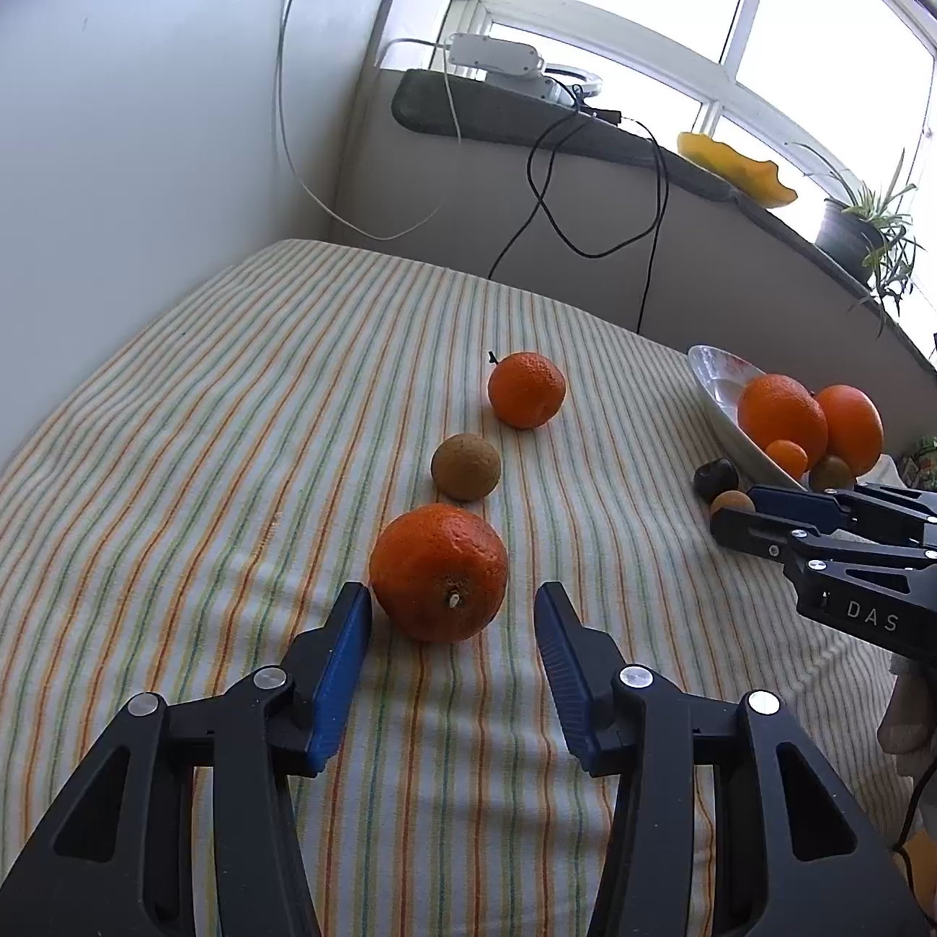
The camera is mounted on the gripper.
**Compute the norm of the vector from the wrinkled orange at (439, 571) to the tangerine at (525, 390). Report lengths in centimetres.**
approx. 11.4 centimetres

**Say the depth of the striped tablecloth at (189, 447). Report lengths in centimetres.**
approx. 14.8 centimetres

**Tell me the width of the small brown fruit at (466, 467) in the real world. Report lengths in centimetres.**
approx. 2.6 centimetres

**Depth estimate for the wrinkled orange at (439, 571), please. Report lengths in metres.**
approx. 0.106 metres

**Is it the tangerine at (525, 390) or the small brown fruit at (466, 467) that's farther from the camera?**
the tangerine

